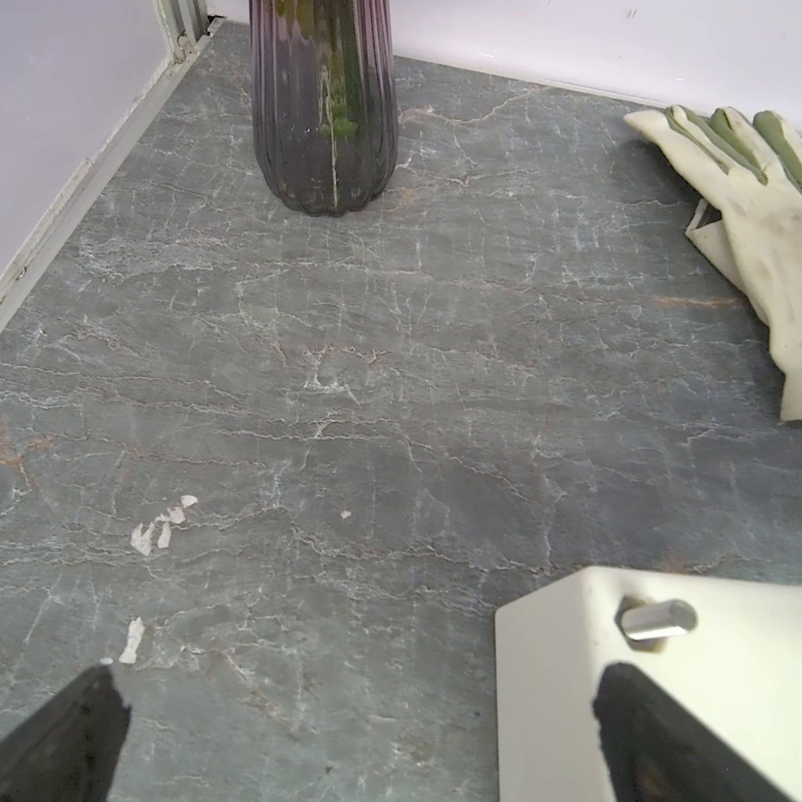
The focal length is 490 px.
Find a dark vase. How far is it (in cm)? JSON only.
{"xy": [320, 33], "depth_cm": 27.6}
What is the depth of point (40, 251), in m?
0.346
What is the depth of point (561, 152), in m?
0.382
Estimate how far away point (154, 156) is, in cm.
38.5
